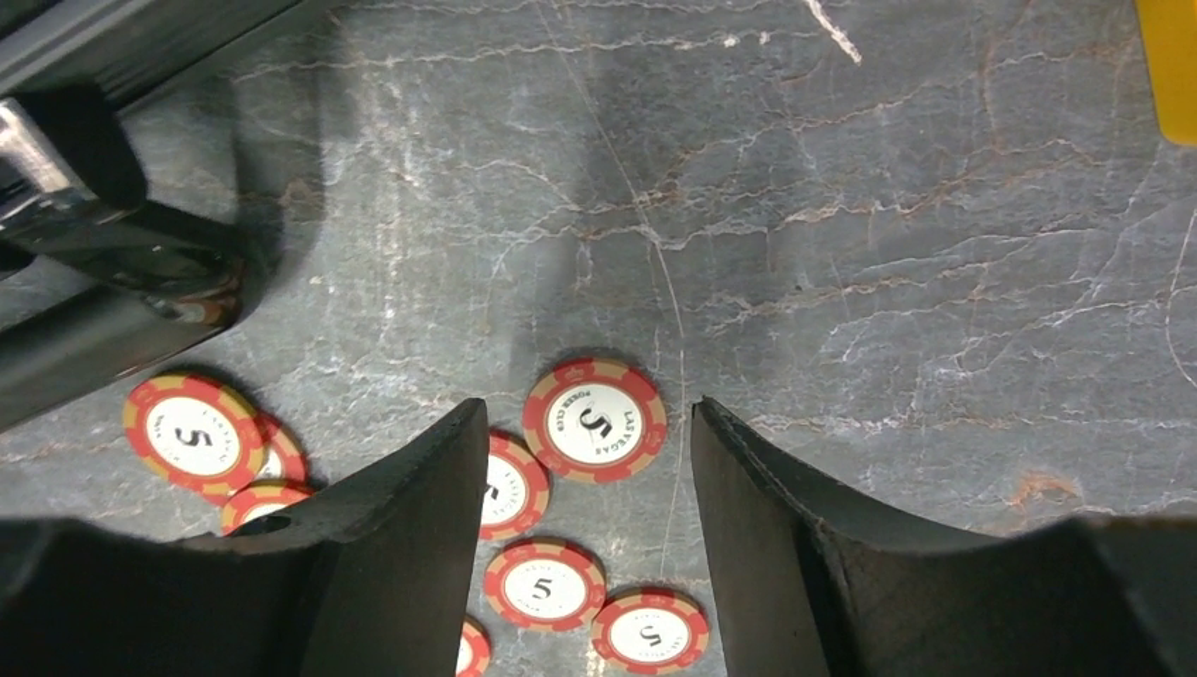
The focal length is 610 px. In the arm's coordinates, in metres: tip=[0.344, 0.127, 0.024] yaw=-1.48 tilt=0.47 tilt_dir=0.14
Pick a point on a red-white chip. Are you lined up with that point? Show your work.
Red-white chip: pixel (517, 478)
Spot straight below the gripper: (591, 380)
Offset right in the image ≈ -0.022 m
Offset up in the image ≈ -0.032 m
Image right, in the arm's axes = (cos(yaw), sin(yaw)) = (cos(-1.48), sin(-1.48)) = (0.091, -0.996)
Image up, in the arm's axes = (-sin(yaw), cos(yaw)) = (0.996, 0.091)
Move = offset right × image right + offset up × image up = -0.022 × (0.091, -0.996) + (-0.032) × (0.996, 0.091) = (-0.034, 0.019) m
Goal = tip + move = (0.344, 0.127) + (-0.034, 0.019) = (0.310, 0.146) m
Distance to move = √((-0.034)² + 0.019²) = 0.039 m
Lined up (within 0.02 m)? 0.039 ≥ 0.02, so no
